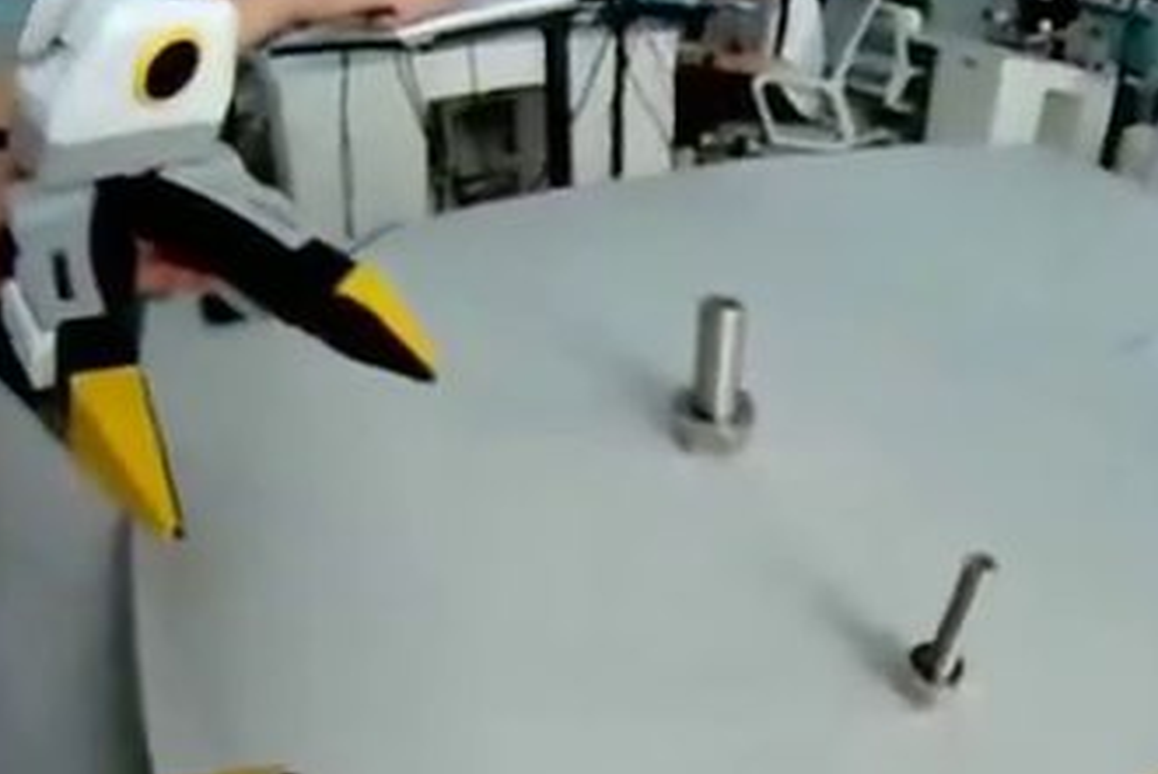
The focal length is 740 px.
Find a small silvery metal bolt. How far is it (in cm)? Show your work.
Position in the image: (715, 415)
Edge pixels: (705, 450), (741, 304)
Apparent size = sqrt((741 - 705)^2 + (450 - 304)^2) = 150 px
Actual size ≈ 6.5 cm
Distance from the camera = focal length * actual size / apparent size = 740 * 6.5 / 150 = 32.1 cm
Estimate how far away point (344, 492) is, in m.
0.298
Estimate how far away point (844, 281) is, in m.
0.488
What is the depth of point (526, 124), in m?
2.400
